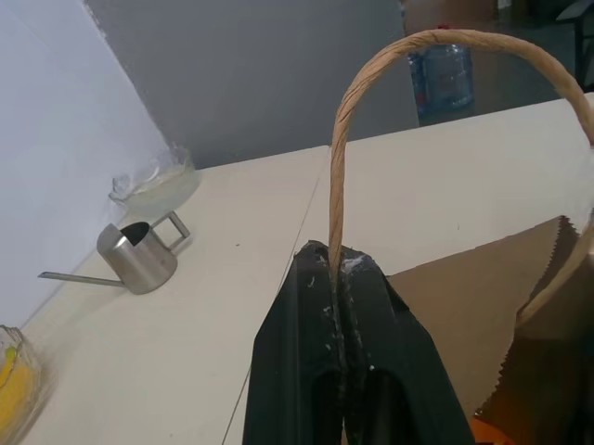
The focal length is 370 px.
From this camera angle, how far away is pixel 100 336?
1.484ft

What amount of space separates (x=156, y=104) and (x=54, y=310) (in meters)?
0.474

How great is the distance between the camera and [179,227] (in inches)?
20.54

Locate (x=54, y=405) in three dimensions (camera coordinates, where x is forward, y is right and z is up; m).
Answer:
(0.385, -0.258, -0.193)

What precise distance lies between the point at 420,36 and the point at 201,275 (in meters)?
0.442

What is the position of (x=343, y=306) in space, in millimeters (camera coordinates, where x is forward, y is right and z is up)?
(70, 9, -16)

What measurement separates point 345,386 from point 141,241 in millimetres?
450

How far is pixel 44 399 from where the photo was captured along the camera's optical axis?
397 mm

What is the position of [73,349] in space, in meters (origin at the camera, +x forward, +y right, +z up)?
(0.451, -0.277, -0.155)

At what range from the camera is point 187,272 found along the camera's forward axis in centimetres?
49.8

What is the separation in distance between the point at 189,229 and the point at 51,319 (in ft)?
0.768

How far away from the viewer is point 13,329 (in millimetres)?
417

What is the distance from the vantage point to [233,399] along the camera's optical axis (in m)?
0.316

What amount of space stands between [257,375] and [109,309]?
0.506m

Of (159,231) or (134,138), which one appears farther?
(134,138)

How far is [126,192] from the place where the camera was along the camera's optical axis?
71.1 centimetres

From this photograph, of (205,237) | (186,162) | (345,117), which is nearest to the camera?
(345,117)

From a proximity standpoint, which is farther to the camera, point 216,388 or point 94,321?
point 94,321

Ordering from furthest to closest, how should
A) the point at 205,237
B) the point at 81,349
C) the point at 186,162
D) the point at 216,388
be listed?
the point at 186,162, the point at 205,237, the point at 81,349, the point at 216,388

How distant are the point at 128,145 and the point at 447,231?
0.653 meters

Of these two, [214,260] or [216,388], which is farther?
[214,260]

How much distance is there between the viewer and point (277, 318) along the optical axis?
2.67 inches

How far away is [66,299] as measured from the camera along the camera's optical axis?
554 mm
